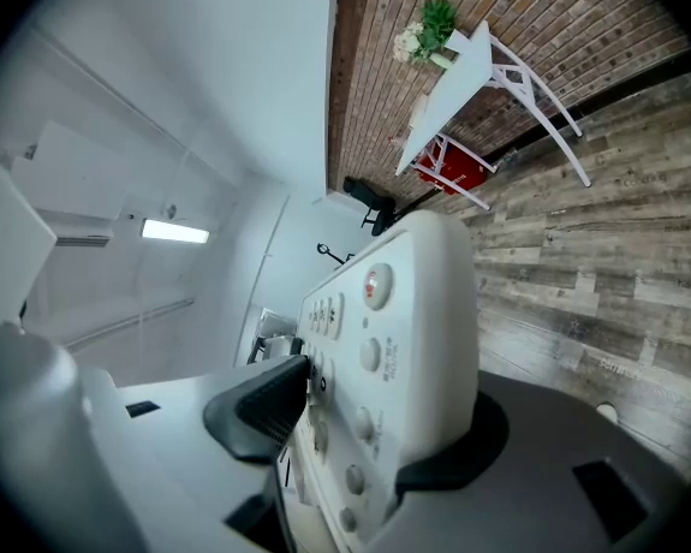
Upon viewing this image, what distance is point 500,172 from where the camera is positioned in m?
0.962

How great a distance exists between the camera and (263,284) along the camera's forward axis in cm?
331.8

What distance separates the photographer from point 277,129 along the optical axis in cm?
155.8

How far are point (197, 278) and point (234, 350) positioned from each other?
1639mm

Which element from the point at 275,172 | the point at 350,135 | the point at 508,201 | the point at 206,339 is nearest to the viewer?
the point at 508,201

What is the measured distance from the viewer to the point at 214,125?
160.9cm

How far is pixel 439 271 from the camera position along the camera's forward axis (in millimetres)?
40

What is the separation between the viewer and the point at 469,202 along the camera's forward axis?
4.264 feet

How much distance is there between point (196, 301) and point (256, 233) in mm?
1890

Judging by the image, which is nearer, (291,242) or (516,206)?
(516,206)

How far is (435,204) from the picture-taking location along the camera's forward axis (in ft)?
6.282

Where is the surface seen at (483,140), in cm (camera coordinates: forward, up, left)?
(90.9, 98.6, -99.7)

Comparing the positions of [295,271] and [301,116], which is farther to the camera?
[295,271]

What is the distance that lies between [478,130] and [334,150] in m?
1.568

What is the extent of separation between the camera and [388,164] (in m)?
1.781

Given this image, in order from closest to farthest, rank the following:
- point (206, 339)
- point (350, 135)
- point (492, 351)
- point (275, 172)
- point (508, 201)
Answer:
point (492, 351), point (508, 201), point (350, 135), point (275, 172), point (206, 339)

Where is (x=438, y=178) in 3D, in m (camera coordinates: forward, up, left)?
(1.004, 0.636, -0.599)

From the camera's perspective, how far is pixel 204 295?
3.161 metres

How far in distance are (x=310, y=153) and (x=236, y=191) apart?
2107mm

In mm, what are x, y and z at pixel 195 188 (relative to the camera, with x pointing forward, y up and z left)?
(2082, 1268, 2232)

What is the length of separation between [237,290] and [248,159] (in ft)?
7.833

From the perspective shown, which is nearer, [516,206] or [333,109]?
[516,206]
